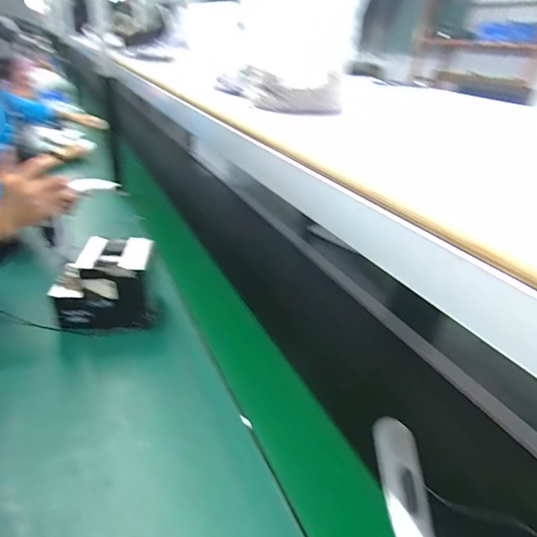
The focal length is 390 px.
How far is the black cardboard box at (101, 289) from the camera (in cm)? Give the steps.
Edge pixels: (48, 290), (150, 290)
Actual size ≈ 21.1 cm
Size in pixels = 150 - 48 = 102 px
Distance from the camera = focal length * actual size / size in pixels = 390 * 21.1 / 102 = 80.7 cm
